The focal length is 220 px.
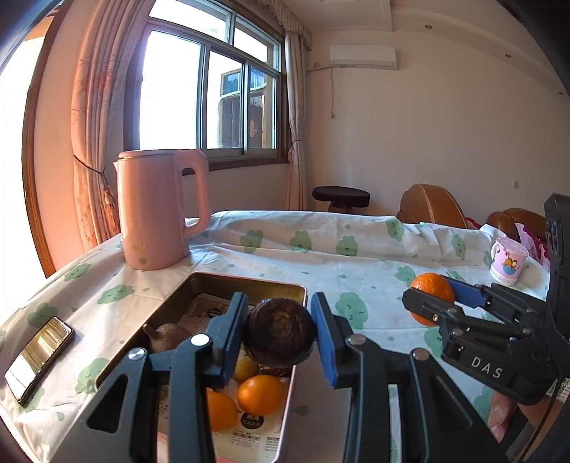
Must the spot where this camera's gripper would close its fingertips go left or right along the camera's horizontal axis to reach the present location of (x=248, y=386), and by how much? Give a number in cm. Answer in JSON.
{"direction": "left", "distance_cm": 2.3}

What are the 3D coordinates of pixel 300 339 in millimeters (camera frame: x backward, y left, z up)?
(-95, -10, -45)

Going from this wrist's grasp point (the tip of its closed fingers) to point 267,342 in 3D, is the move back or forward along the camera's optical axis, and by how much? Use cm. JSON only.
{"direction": "back", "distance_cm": 3.6}

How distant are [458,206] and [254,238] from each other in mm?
1414

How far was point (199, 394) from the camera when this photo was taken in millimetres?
49

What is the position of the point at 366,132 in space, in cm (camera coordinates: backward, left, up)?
(-210.5, -99.5, 126.4)

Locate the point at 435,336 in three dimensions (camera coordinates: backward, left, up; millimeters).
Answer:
(-205, -198, -118)

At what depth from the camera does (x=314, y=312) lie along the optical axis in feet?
0.356

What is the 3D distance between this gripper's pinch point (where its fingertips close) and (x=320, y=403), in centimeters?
11.2

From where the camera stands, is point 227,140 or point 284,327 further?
point 227,140

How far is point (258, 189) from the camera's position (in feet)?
6.324

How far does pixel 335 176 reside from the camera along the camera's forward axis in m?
2.456

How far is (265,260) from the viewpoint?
1.266 ft

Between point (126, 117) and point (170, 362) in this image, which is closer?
point (170, 362)

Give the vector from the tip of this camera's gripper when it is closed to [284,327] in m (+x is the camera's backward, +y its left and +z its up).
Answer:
(0.034, -0.003, -0.004)

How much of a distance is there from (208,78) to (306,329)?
1677mm

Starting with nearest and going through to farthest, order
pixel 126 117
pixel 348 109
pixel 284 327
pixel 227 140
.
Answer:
pixel 284 327 < pixel 126 117 < pixel 227 140 < pixel 348 109

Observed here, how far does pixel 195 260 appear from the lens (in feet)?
1.266

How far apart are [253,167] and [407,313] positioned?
1770 millimetres

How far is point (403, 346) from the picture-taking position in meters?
0.201

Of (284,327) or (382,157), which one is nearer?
(284,327)

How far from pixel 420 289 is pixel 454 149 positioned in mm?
2632

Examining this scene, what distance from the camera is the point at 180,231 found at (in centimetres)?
38.1

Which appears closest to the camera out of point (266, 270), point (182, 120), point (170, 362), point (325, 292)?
point (170, 362)

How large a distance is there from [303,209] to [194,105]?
1645 millimetres

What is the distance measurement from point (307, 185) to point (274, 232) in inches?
87.80

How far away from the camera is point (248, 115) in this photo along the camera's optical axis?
1.647 meters
